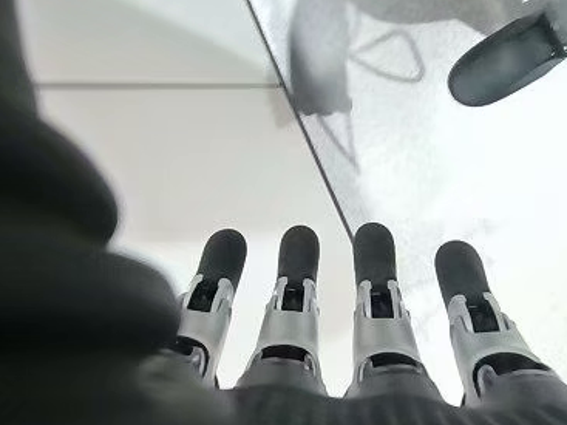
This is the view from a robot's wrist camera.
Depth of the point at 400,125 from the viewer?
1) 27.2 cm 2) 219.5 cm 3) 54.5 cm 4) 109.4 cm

3

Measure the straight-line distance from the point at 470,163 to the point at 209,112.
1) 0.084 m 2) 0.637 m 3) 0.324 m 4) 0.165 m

3

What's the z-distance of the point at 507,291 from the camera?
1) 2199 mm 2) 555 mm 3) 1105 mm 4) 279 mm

2

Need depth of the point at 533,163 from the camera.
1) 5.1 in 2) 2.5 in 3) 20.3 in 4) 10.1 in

3

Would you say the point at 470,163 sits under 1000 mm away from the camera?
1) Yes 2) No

1

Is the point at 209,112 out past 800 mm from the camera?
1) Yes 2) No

2

